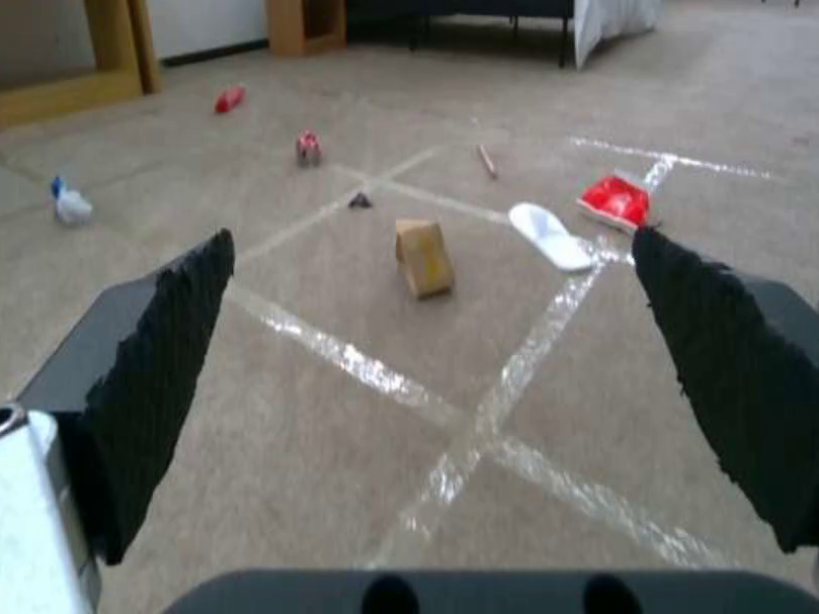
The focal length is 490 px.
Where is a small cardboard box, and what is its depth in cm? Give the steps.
Pixel: (420, 248)
Opposite edges: (399, 263), (446, 249)
Size in the image = √((446 − 399)² + (263 − 249)²) = 49 px
Real size ≈ 8.9 cm
Distance from the camera = focal length × real size ÷ size in the image = 490 × 8.9 ÷ 49 = 89.0 cm
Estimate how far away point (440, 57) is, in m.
2.884
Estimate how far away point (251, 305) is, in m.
0.918
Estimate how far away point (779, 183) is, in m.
1.294
